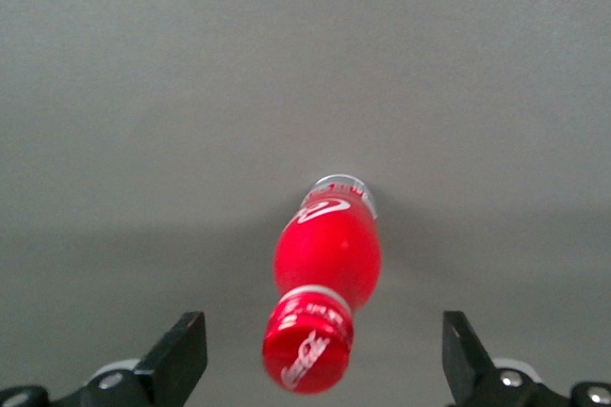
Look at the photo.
**Is the arm lined up on the bottle located at (327, 253), give or take 2 inches? Reply YES or NO.**
YES

